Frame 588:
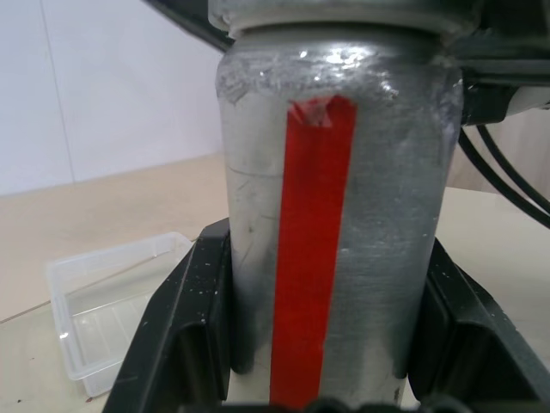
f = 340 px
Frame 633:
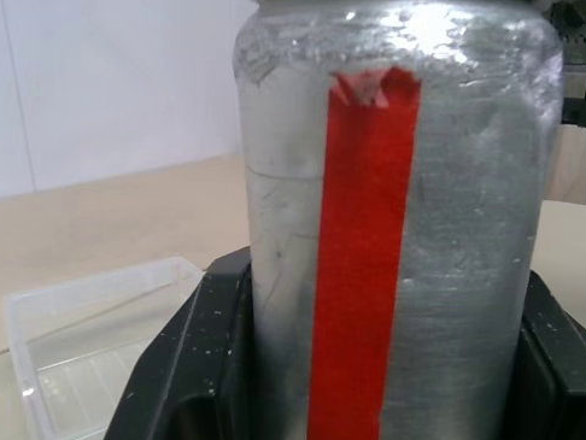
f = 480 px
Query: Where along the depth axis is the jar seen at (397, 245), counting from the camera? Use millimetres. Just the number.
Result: 56
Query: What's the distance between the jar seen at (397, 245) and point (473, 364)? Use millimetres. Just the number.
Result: 20
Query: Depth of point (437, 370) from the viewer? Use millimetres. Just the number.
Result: 60
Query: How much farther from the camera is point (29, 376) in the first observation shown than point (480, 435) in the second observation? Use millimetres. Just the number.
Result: 136
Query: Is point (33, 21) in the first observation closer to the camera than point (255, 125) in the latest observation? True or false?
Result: false
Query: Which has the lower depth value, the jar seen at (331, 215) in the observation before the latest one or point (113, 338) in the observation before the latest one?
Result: jar seen at (331, 215) in the observation before the latest one
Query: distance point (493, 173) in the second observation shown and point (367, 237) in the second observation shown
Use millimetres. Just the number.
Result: 17
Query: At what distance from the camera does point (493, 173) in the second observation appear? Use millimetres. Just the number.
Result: 55
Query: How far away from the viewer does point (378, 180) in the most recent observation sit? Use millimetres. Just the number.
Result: 55
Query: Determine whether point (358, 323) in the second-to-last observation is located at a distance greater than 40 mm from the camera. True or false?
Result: true
